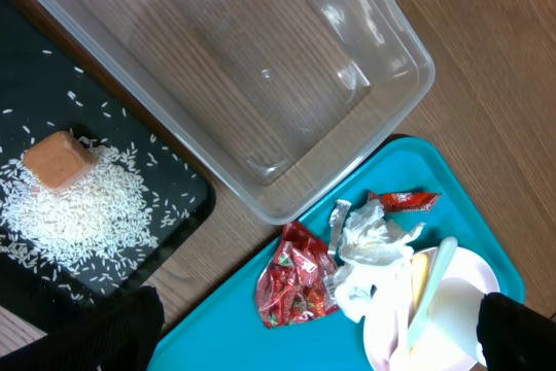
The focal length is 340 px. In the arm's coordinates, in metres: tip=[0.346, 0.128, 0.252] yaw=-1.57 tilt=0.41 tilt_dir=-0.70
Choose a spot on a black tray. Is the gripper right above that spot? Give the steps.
Black tray: at (35, 76)
Going straight down, the gripper lands at: (260, 199)
Offset right in the image ≈ -0.178 m
Offset up in the image ≈ 0.096 m
Image right, in the arm's axes = (cos(yaw), sin(yaw)) = (cos(-1.57), sin(-1.57)) = (0.001, -1.000)
Image up, in the arm's axes = (-sin(yaw), cos(yaw)) = (1.000, 0.001)
Move = offset right × image right + offset up × image up = -0.178 × (0.001, -1.000) + 0.096 × (1.000, 0.001) = (0.096, 0.178) m
Goal = tip + move = (0.346, 0.128) + (0.096, 0.178) = (0.442, 0.306) m
Length of the move = √(0.096² + 0.178²) = 0.202 m
Lined up (within 0.02 m)? 0.202 ≥ 0.02, so no
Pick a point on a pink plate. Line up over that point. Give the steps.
Pink plate: at (442, 356)
Going straight down, the gripper lands at: (260, 199)
Offset right in the image ≈ 0.232 m
Offset up in the image ≈ -0.227 m
Image right, in the arm's axes = (cos(yaw), sin(yaw)) = (cos(-1.57), sin(-1.57)) = (0.001, -1.000)
Image up, in the arm's axes = (-sin(yaw), cos(yaw)) = (1.000, 0.001)
Move = offset right × image right + offset up × image up = 0.232 × (0.001, -1.000) + (-0.227) × (1.000, 0.001) = (-0.227, -0.232) m
Goal = tip + move = (0.346, 0.128) + (-0.227, -0.232) = (0.119, -0.104) m
Length of the move = √((-0.227)² + (-0.232)²) = 0.325 m
Lined up before moving (within 0.02 m)? 0.325 ≥ 0.02, so no
